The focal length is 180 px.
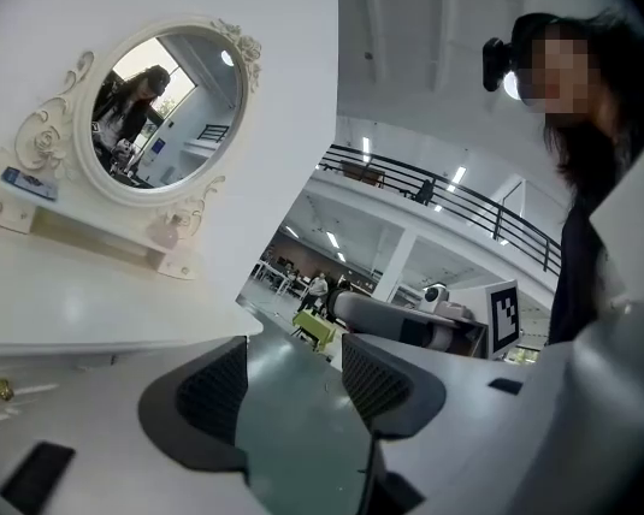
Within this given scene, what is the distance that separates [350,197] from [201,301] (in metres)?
3.089

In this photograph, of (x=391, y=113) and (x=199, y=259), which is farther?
(x=391, y=113)

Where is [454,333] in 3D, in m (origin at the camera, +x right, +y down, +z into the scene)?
(0.115, 0.066, 0.136)

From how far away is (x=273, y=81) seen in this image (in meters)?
0.538

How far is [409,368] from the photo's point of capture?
0.228 ft

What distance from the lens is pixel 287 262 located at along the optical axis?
641.8 centimetres

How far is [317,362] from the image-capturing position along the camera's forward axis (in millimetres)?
2403

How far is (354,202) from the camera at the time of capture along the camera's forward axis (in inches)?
123.68

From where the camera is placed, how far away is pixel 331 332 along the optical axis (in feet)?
9.970

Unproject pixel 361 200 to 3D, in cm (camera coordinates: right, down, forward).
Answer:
(71.7, -100.7, 312.1)

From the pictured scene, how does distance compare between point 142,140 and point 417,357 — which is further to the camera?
point 142,140

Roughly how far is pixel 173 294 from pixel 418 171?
4.124m

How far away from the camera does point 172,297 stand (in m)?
0.404

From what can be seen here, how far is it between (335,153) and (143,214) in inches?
158.50

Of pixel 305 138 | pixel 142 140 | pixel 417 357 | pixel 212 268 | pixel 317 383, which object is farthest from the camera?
pixel 142 140

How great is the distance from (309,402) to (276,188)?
5.945 feet

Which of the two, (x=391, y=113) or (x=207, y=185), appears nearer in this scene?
(x=207, y=185)

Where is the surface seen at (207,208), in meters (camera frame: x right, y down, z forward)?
(-0.448, -0.191, 0.615)

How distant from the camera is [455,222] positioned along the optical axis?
8.450 feet

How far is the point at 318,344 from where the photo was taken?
9.945 ft

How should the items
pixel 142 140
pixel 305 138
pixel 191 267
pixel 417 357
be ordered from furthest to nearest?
pixel 142 140 > pixel 305 138 > pixel 191 267 > pixel 417 357

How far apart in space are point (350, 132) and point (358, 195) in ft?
9.601

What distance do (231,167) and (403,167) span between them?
12.309 ft
